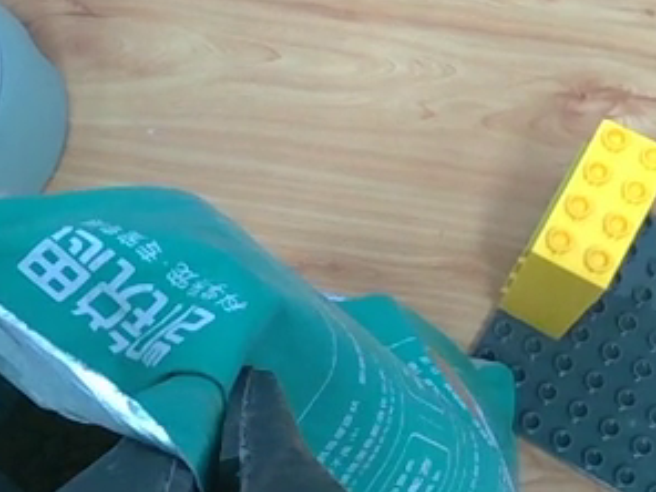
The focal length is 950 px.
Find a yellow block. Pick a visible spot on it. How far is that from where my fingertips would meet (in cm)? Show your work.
Where the fingertips would meet: at (211, 393), depth ≈ 14.9 cm
Yellow block: at (608, 189), depth ≈ 37.2 cm
Forward = object depth − fingertip depth = 37.2 − 14.9 = 22.3 cm
Right of the fingertips ≈ 14.6 cm
Down from the fingertips ≈ -5.3 cm
Total distance = √(forward² + right² + down²) = √(22.3² + 14.6² + (-5.3)²) = 27.2 cm
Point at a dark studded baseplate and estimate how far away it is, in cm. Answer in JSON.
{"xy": [648, 393], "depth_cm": 44.7}
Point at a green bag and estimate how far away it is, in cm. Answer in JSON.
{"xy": [105, 289], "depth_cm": 14.0}
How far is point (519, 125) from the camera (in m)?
0.49
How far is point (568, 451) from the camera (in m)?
0.45
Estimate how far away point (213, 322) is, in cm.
14.1
